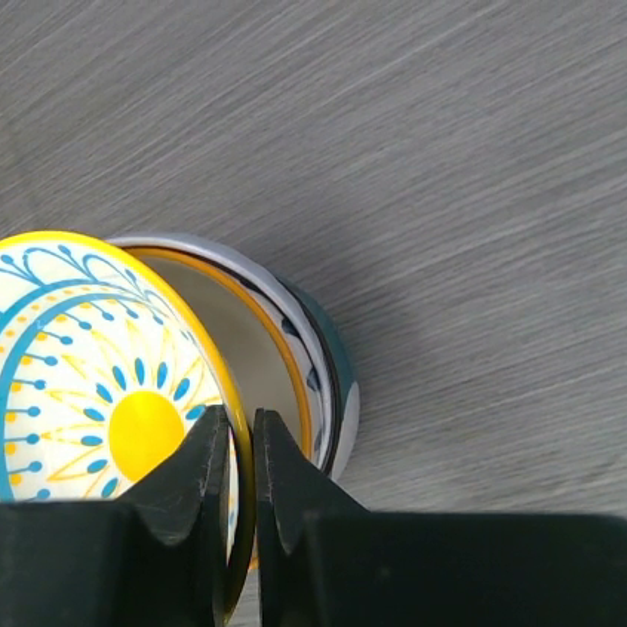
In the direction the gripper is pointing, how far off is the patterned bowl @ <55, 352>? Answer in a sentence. Only counting the approach direction, the patterned bowl @ <55, 352> is forward of the fingertip plane by 4.0 centimeters.
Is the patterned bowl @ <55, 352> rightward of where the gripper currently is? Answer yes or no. No.
